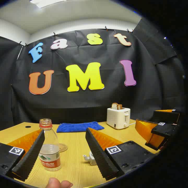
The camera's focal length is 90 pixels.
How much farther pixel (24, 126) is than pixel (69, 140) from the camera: 3.6 inches.
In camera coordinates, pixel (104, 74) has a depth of 29.6 inches.
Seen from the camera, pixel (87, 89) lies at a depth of 27.5 inches.
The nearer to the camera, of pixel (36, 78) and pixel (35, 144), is pixel (35, 144).
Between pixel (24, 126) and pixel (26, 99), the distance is 12.1 inches.
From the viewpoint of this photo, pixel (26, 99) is 23.7 inches away.
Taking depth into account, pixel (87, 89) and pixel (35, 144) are 25.3 inches apart.
